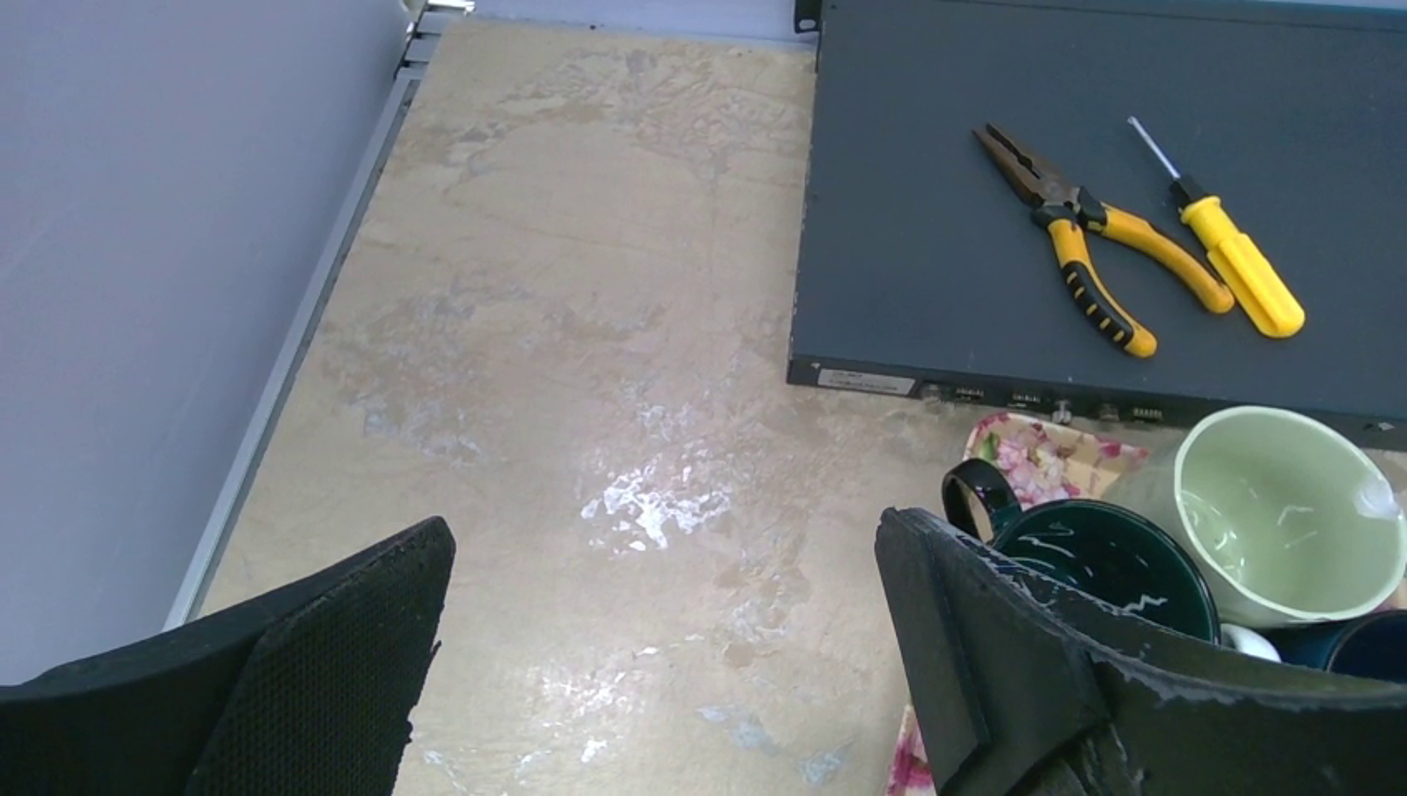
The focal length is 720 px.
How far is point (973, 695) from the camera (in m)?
0.10
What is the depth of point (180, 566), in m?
0.39
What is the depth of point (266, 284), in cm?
43.5
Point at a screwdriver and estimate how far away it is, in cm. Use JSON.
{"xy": [1238, 261], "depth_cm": 36.0}
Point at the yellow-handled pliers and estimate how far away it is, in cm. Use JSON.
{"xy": [1067, 211], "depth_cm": 37.9}
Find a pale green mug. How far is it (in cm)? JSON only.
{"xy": [1268, 493], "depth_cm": 32.2}
